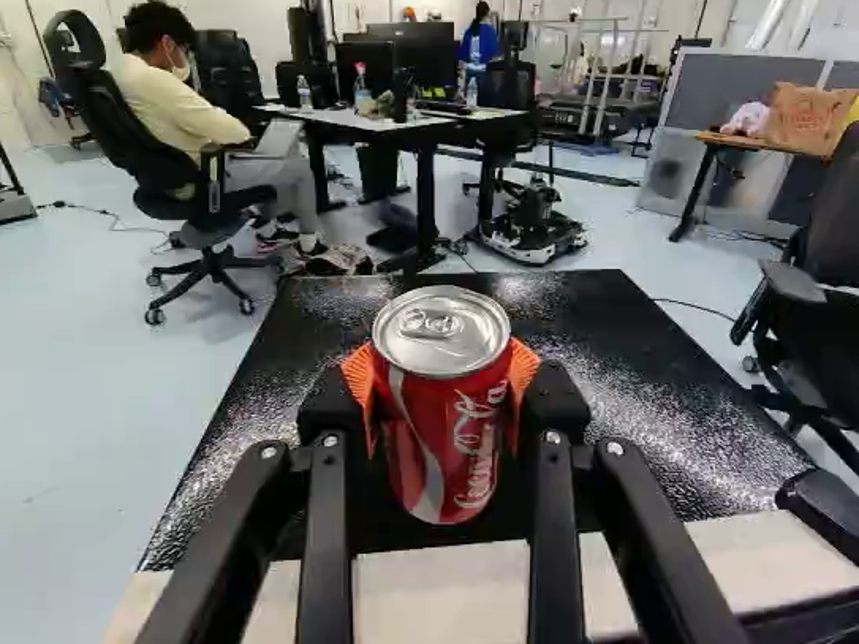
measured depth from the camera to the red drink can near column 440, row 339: 14.8 cm
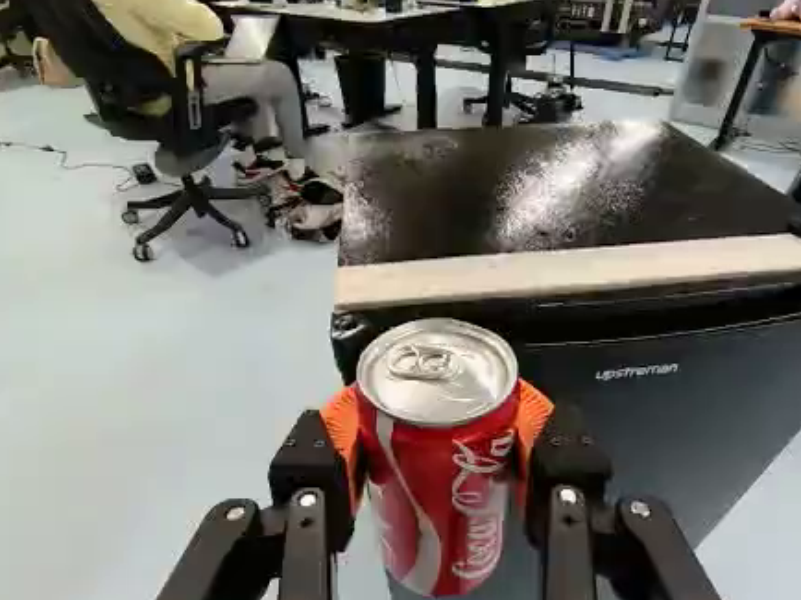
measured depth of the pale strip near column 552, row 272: 34.3 cm
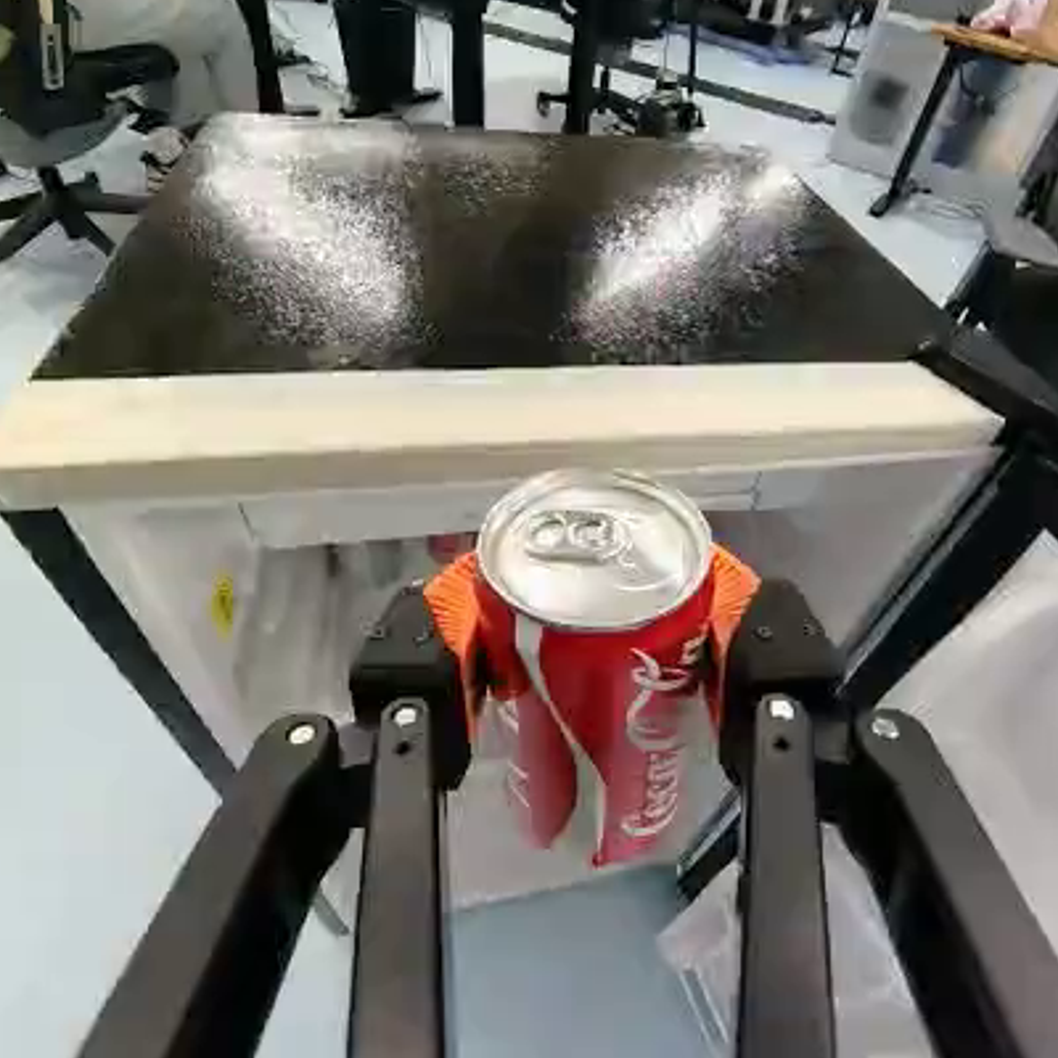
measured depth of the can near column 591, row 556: 14.3 cm
